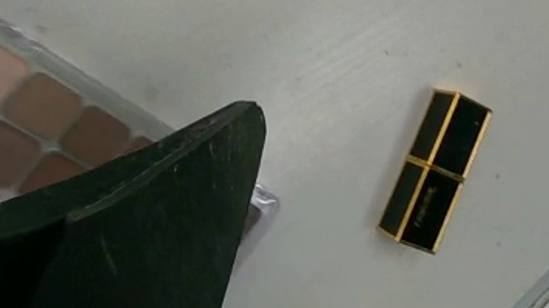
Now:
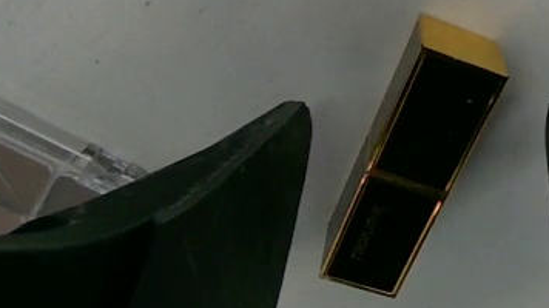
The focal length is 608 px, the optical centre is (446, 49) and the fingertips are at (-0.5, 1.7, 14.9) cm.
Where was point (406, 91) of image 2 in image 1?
[448, 118]
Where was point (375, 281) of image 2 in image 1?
[425, 242]
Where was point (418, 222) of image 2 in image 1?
[448, 199]
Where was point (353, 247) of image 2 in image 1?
[416, 217]
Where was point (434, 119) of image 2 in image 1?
[459, 133]
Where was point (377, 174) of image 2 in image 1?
[432, 167]
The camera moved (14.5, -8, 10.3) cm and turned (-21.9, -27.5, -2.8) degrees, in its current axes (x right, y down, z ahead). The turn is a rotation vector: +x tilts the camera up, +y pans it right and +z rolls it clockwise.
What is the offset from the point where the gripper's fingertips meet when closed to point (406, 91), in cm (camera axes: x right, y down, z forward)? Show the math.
Match in image 1: (448, 118)
Lens distortion: small
Without the rotation = (448, 118) rotated by (21.9, 27.5, 2.8) degrees = (777, -122)
Parallax in x = 777 - 406 = 371 px
Pixels from centre = 777 - 446 = 331 px
Depth = (focal length * move right - pixels from centre * move ahead) / parallax = (608 * 14.5 - 331 * 10.3) / 371 = (8816 - 3409.3) / 371 = 5406.7 / 371 = 14.6 cm
Right of the camera = (x - centre x) * depth / focal length = (406 - 446) * 14.6 / 608 = -1.0 cm
Down from the camera = (y - centre y) * depth / focal length = (91 - 49) * 14.6 / 608 = 1.0 cm
Offset = (right, down, depth) - fingertips = (-1.0, 1.0, 14.6) - (-0.5, 1.7, 14.9) = (-0.5, -0.7, -0.3) cm
Would the fingertips close on that exact spot? yes
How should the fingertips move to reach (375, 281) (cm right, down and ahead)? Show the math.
Match in image 1: (425, 242)
Lens distortion: small
Without the rotation = (425, 242) rotated by (21.9, 27.5, 2.8) degrees = (729, 12)
Parallax in x = 729 - 375 = 354 px
Pixels from centre = 729 - 446 = 283 px
Depth = (focal length * move right - pixels from centre * move ahead) / parallax = (608 * 14.5 - 283 * 10.3) / 354 = (8816 - 2914.9) / 354 = 5901.1 / 354 = 16.7 cm
Right of the camera = (x - centre x) * depth / focal length = (375 - 446) * 16.7 / 608 = -2.0 cm
Down from the camera = (y - centre y) * depth / focal length = (281 - 49) * 16.7 / 608 = 6.4 cm
Offset = (right, down, depth) - fingertips = (-2.0, 6.4, 16.7) - (-0.5, 1.7, 14.9) = (-1.5, 4.7, 1.8) cm
Would the fingertips close on that exact spot? no
